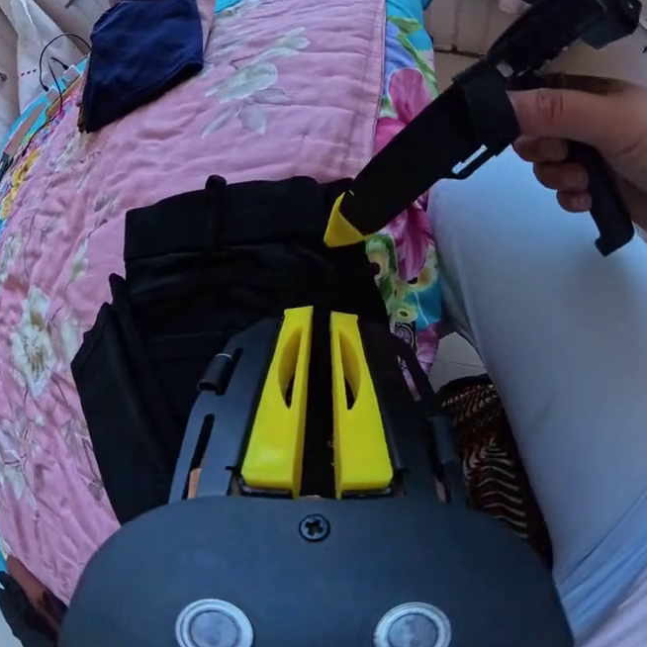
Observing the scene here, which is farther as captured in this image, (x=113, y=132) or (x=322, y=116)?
(x=113, y=132)

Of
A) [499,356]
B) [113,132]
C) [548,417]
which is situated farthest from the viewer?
[113,132]

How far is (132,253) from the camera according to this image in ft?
0.654

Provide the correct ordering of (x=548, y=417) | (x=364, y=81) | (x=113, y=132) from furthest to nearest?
(x=113, y=132), (x=364, y=81), (x=548, y=417)

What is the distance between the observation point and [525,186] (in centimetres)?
16.6

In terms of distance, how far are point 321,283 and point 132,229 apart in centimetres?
17.3

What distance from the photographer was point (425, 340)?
0.257m

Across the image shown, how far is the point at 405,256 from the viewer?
240mm

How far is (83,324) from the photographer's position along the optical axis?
0.799ft

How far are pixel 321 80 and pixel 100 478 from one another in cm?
50.2

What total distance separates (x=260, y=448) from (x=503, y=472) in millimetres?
276

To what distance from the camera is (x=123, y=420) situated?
19.3 centimetres

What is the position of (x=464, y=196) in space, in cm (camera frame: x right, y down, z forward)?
(12.0, -10.7, 20.4)

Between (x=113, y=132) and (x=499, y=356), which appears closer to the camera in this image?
(x=499, y=356)

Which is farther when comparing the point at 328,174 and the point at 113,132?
the point at 113,132

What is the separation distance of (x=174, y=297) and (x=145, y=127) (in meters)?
0.295

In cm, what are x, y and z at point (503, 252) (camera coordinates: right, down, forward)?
(13.2, -5.1, 17.6)

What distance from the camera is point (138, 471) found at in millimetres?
188

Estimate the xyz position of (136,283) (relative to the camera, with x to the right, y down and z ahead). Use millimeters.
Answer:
(-152, -31, 196)

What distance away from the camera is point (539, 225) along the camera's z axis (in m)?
0.155

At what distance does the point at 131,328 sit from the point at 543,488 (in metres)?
0.347

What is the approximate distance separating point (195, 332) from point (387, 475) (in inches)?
6.76

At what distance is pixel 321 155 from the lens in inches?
8.84
